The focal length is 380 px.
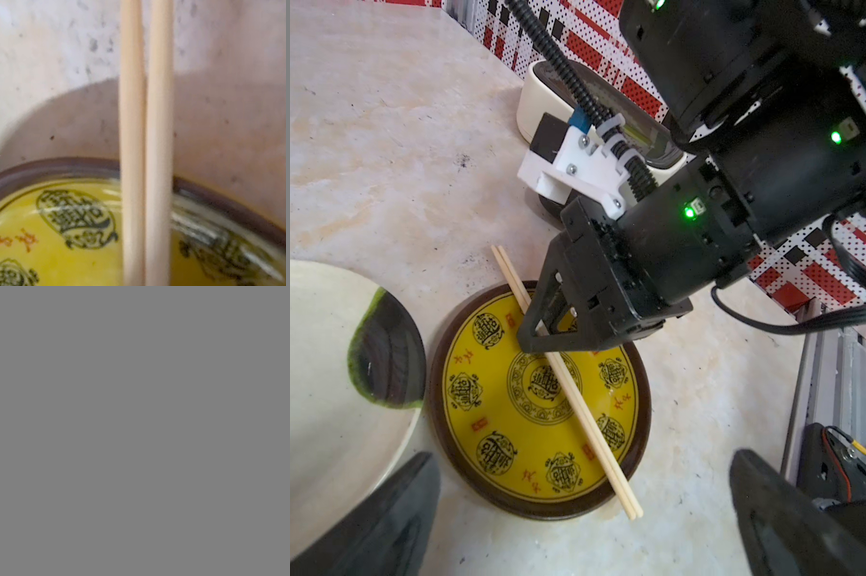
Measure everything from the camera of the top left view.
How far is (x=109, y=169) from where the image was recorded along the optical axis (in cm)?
9.4

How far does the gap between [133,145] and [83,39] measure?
31 mm

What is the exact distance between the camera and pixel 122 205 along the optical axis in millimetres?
89

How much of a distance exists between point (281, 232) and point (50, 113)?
0.223ft

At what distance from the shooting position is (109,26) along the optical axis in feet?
0.31

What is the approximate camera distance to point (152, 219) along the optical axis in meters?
0.09

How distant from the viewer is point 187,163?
94mm

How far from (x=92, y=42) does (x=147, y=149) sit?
3.2 centimetres

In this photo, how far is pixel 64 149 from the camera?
110 mm

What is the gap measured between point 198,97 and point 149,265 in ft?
0.12

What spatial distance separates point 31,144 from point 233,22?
0.223ft

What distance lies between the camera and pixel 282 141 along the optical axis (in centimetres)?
8.4

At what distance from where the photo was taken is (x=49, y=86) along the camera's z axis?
107 millimetres

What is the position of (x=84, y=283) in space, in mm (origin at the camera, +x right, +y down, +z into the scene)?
(-18, 40, 118)

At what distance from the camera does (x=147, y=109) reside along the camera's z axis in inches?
3.33

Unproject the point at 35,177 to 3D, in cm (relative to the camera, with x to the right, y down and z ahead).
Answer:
(-2.9, 0.8, 10.1)

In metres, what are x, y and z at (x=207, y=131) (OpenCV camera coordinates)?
(0.015, -0.003, 0.090)
